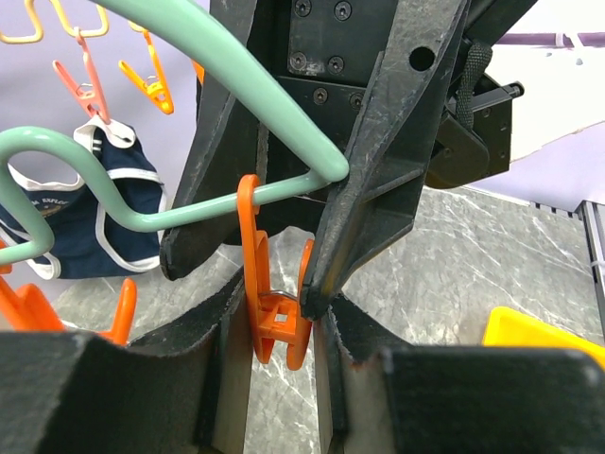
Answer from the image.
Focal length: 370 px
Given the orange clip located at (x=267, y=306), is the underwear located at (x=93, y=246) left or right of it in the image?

Left.

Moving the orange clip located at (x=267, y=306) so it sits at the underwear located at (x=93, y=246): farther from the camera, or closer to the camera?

Farther.

